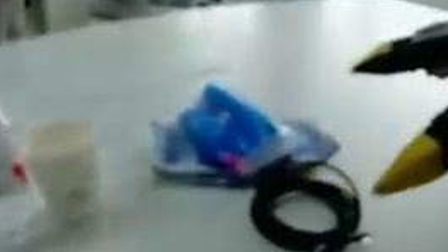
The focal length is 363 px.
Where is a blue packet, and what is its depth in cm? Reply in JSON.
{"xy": [227, 137], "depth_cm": 40.6}
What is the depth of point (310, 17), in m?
1.194
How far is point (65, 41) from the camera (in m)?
0.995
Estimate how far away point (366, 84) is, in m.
0.623
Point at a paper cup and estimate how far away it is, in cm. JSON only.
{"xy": [63, 167], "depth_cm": 30.2}
